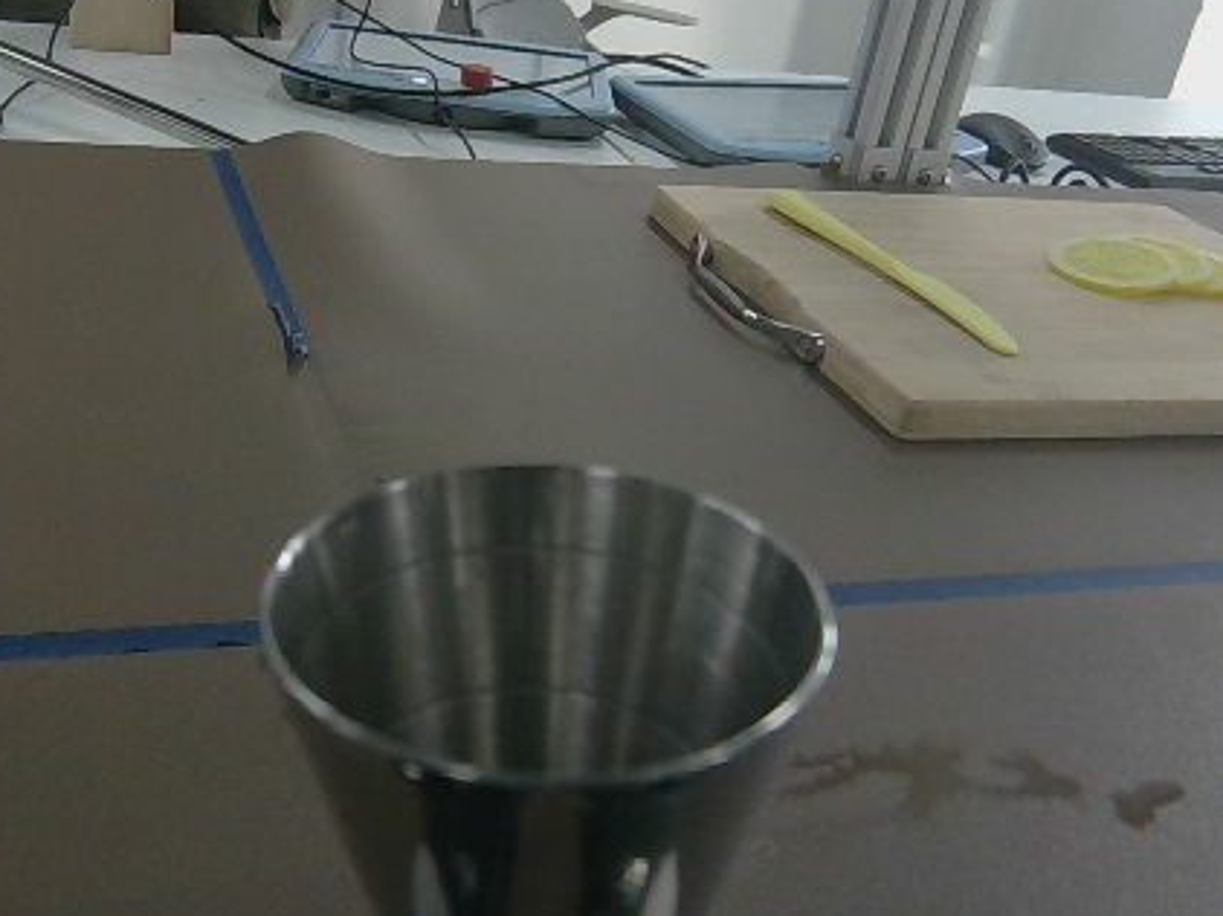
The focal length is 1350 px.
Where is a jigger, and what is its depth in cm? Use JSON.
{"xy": [546, 671], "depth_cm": 19.5}
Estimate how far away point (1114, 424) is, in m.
0.520
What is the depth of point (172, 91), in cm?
117.1
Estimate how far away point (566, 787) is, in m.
0.146
